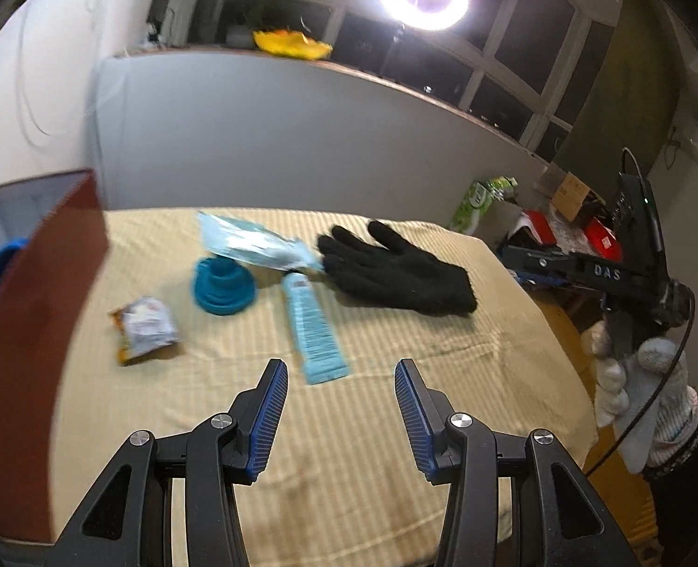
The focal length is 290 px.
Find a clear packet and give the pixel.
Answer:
[254,245]

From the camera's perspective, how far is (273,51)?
488mm

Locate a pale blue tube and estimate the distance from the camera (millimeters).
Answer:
(312, 327), 238 millimeters

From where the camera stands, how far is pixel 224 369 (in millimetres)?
198

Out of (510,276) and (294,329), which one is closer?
(294,329)

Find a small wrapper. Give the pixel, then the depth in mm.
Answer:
(144, 329), 176 mm

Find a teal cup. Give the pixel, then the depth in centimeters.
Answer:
(224, 287), 23.0 centimeters

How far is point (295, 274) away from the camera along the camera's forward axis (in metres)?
0.262

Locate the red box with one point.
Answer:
(35, 308)

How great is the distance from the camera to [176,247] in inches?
10.52

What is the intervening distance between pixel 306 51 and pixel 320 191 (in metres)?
0.387

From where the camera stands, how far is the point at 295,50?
483 mm

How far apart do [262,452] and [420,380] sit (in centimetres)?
5.9

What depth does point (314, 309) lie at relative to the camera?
0.806ft

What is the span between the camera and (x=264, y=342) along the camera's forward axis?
22.6 cm

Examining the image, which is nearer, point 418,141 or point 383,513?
point 383,513

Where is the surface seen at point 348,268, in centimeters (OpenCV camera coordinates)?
(0.0, -1.5, 28.5)

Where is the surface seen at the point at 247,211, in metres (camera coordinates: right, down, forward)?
(-0.130, -0.093, 0.346)

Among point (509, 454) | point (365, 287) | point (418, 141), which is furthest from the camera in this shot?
point (418, 141)

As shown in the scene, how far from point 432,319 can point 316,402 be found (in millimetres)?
163

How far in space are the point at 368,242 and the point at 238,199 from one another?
47.8cm

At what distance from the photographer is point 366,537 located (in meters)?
0.137
